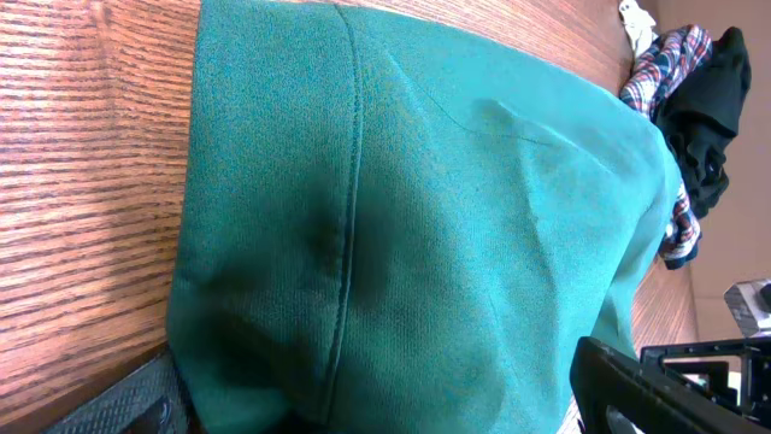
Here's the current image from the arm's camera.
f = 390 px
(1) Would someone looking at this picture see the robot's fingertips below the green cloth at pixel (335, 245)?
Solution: yes
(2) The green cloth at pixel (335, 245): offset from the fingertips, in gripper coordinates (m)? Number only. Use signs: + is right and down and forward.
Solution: -0.012, -0.021, 0.017
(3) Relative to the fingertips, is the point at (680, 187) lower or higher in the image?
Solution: higher
